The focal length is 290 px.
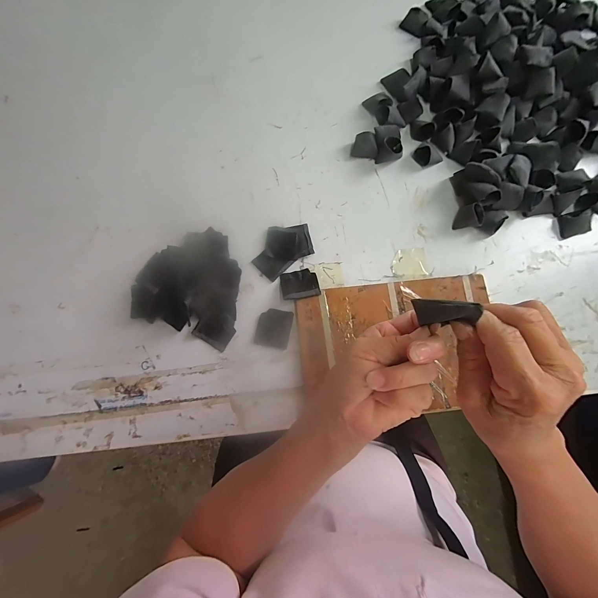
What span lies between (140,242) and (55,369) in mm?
219

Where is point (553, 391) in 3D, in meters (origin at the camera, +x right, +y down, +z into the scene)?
(0.142, 0.052, 0.162)

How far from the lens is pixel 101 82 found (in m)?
0.577

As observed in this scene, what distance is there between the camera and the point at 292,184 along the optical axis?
0.480 m

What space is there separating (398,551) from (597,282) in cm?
47.7

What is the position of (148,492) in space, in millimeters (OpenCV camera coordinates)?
(-572, 735, 1104)

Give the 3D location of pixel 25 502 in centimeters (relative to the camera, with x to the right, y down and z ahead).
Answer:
(-108.1, 80.4, 114.8)

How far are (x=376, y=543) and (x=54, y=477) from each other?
1.423 meters

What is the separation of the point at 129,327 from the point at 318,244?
307 mm

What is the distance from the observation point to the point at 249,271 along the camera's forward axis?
0.445 metres

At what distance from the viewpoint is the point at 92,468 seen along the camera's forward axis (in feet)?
4.010

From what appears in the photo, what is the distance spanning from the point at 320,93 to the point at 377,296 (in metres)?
0.389

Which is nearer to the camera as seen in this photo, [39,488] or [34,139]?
[34,139]

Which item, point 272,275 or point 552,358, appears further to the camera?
point 272,275

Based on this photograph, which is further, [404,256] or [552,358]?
[404,256]

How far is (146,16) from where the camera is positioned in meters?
0.622

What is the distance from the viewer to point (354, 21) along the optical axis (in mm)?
555

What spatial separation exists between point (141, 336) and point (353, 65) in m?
0.598

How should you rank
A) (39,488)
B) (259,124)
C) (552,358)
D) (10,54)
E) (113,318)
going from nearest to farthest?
1. (552,358)
2. (113,318)
3. (259,124)
4. (10,54)
5. (39,488)

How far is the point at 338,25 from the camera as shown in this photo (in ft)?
1.819

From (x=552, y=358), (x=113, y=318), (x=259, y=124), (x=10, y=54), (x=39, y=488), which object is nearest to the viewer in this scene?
(x=552, y=358)

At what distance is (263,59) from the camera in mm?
557

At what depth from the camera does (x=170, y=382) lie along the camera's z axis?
1.354ft
